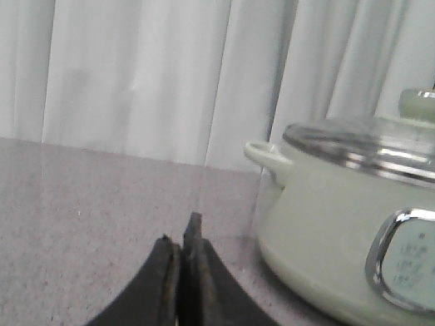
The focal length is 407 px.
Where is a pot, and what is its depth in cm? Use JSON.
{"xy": [361, 244], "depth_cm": 30.9}
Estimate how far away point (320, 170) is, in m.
0.332
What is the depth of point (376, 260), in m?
0.302
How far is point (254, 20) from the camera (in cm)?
72.8
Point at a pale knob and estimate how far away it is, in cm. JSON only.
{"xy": [426, 104], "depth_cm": 36.2}
